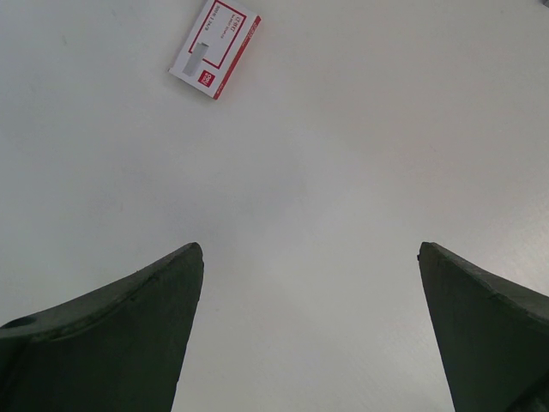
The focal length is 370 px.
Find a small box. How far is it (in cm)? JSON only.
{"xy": [226, 25], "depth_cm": 26.6}
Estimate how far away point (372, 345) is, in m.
0.276
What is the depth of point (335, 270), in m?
0.277
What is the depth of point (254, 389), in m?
0.288
